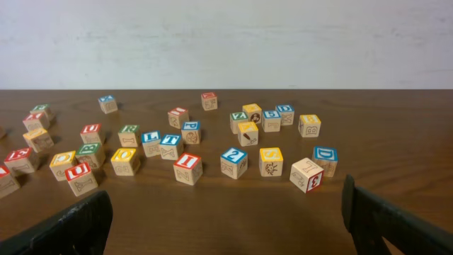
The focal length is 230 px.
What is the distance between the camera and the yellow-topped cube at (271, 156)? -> 32.7cm.
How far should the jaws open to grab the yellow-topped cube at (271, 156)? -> 3.3cm.
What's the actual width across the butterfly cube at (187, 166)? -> 4.3cm.
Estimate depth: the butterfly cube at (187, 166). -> 31.7cm.
